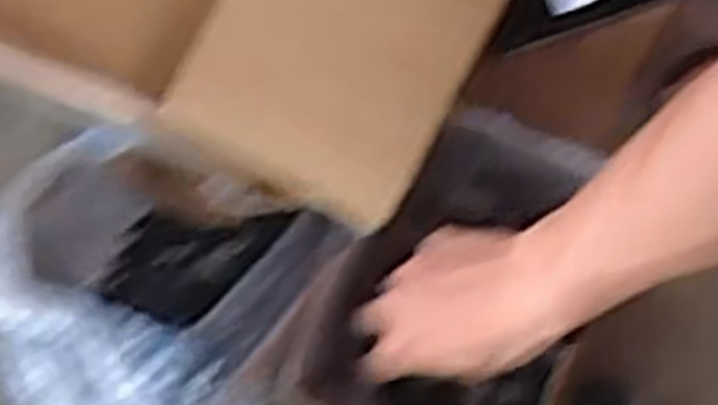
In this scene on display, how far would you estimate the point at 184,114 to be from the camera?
67.7 centimetres

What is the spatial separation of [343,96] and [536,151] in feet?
0.428

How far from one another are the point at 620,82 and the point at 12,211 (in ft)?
1.305

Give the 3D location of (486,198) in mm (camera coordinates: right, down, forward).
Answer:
(84, -3, 822)

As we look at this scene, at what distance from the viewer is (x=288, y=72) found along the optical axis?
676mm

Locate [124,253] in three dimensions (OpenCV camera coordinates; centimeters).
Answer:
(-15.5, 3.5, 85.2)

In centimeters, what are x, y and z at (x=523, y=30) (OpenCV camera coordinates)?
(11.1, -11.6, 84.3)

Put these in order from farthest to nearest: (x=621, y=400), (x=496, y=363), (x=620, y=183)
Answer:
(x=621, y=400)
(x=496, y=363)
(x=620, y=183)

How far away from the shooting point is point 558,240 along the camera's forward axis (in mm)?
610

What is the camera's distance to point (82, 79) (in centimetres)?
67.2

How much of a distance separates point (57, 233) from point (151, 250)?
6.1 centimetres

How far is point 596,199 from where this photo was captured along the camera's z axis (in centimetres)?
59.0

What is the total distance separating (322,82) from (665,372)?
0.285 m

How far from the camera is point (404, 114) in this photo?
0.694 meters

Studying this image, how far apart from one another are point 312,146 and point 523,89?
0.202 meters

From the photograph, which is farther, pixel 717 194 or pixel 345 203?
pixel 345 203

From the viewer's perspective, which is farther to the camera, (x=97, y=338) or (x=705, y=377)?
(x=705, y=377)

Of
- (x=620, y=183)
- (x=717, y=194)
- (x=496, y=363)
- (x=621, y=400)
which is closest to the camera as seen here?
(x=717, y=194)

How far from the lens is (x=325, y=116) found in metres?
0.685

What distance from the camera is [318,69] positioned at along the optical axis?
0.679m

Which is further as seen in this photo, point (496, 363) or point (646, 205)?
point (496, 363)

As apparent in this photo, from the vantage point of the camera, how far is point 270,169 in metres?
0.695

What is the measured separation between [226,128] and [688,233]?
0.263m
